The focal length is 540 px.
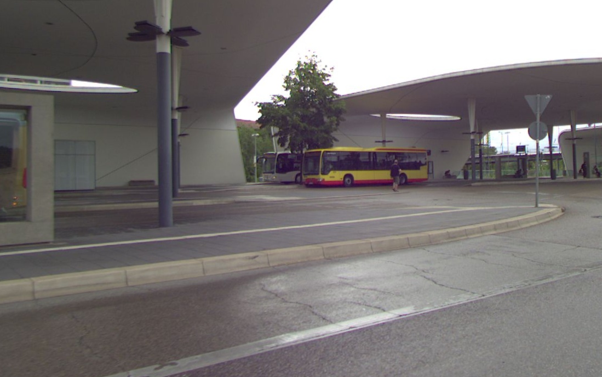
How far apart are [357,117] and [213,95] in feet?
71.7

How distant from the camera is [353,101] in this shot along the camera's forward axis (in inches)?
1839

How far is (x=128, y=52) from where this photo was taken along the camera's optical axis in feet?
87.6

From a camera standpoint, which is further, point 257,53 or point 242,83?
point 242,83

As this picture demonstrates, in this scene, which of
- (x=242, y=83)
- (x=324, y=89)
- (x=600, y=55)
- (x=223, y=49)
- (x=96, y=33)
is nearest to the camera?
(x=96, y=33)

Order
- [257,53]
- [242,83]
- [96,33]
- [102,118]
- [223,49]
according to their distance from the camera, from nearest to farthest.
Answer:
[96,33]
[223,49]
[257,53]
[242,83]
[102,118]

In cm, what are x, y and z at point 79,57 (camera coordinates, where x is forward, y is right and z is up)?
(2783, -1100, 627)

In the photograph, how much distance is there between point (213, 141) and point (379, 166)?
16.9 meters

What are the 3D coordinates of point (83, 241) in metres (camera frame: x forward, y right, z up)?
(9.96, -3.77, -0.87)

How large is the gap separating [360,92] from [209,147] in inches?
626

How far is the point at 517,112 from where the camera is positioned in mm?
53705

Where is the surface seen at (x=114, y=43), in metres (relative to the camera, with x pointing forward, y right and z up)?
(24.96, -8.35, 6.30)

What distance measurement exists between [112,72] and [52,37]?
770 cm

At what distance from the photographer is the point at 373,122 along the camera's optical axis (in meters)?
62.0

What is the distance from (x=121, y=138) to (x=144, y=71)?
17560mm

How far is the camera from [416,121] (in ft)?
211

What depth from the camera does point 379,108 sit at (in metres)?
48.9

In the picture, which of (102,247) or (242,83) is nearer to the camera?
(102,247)

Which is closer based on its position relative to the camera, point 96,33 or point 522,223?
point 522,223

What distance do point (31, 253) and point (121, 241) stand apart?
1481 mm

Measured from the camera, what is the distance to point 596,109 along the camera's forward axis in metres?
52.8

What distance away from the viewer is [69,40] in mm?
24503

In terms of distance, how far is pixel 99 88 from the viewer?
41.0m
